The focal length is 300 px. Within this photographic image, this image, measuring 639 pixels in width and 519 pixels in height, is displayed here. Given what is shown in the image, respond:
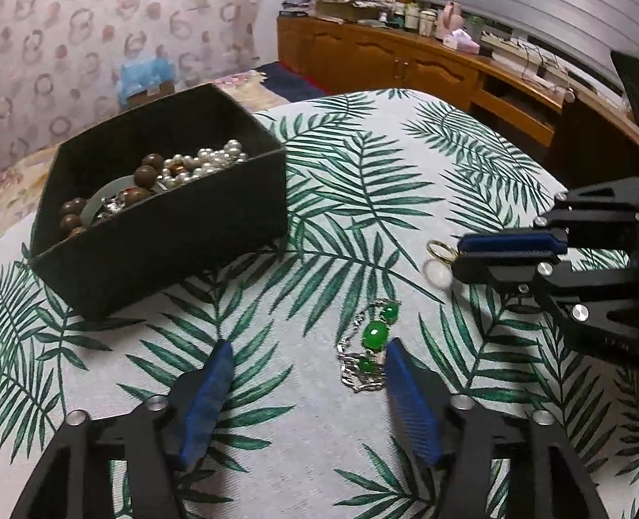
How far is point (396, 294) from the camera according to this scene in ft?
0.49

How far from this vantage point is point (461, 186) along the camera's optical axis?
21.2 cm

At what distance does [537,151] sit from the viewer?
985mm

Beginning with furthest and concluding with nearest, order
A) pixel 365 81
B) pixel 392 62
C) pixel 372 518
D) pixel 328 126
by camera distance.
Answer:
pixel 365 81, pixel 392 62, pixel 328 126, pixel 372 518

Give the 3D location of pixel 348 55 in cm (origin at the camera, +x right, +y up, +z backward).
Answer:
(17.1, 114.1, -136.9)

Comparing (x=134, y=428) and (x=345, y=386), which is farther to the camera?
(x=345, y=386)

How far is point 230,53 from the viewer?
5.258ft

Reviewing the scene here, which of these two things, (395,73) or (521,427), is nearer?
(521,427)

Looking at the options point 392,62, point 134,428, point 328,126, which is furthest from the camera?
point 392,62

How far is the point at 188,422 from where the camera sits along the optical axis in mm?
67

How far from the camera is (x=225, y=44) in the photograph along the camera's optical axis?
5.050ft

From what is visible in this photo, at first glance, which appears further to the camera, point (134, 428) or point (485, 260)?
point (485, 260)

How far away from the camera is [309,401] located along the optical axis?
0.11 m

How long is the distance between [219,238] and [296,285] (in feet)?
0.15

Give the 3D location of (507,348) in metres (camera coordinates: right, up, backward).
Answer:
(0.101, -0.046, -0.130)

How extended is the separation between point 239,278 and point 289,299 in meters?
0.03

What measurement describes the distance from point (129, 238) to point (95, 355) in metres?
0.07

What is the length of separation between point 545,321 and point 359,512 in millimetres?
149

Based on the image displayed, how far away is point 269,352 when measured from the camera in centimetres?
12.6

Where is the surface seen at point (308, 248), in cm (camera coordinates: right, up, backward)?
(-0.6, 0.6, -16.3)

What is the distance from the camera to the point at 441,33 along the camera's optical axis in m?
1.08

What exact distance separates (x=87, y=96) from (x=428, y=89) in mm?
1934

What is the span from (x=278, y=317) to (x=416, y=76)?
1.42 metres
